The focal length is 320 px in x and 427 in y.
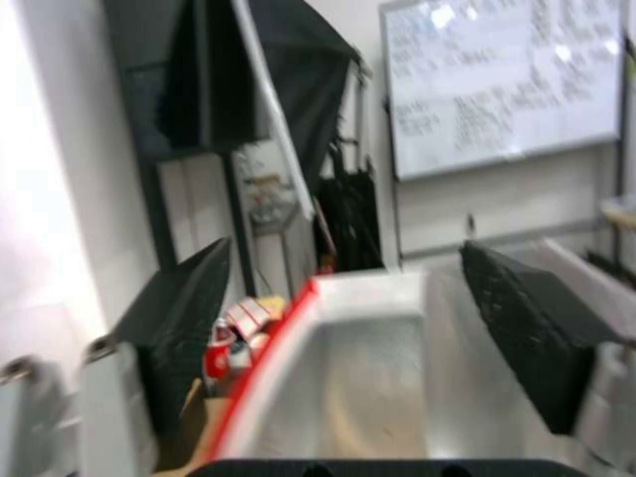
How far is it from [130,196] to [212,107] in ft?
1.000

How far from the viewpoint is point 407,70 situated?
2.227 metres

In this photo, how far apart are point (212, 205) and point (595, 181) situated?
3016mm

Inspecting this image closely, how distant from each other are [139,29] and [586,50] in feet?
8.899

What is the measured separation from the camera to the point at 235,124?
3.555ft

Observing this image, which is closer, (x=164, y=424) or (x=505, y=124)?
(x=164, y=424)

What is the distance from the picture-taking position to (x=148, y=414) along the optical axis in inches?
3.19

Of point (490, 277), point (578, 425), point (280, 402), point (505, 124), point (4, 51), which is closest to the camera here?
point (578, 425)

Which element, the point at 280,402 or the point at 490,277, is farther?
the point at 280,402

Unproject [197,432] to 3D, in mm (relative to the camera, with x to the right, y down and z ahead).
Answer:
(-230, 271, 595)

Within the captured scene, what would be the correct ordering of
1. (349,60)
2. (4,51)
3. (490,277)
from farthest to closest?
(349,60), (4,51), (490,277)

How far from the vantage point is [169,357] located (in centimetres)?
8.5

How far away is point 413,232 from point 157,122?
2.361 metres

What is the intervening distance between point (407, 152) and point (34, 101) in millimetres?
2150

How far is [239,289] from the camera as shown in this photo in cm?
129.8

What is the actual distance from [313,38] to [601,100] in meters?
2.271

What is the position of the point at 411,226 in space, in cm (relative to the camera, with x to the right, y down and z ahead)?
(78.7, -8.0, 275.5)

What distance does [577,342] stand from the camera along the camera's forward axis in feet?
0.251

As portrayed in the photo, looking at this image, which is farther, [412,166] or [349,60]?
[412,166]

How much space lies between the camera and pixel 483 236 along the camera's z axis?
2.701 m

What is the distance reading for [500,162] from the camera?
2.589m

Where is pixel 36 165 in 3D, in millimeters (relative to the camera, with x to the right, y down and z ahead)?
(-563, -110, 628)

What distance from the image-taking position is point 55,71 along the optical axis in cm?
63.0
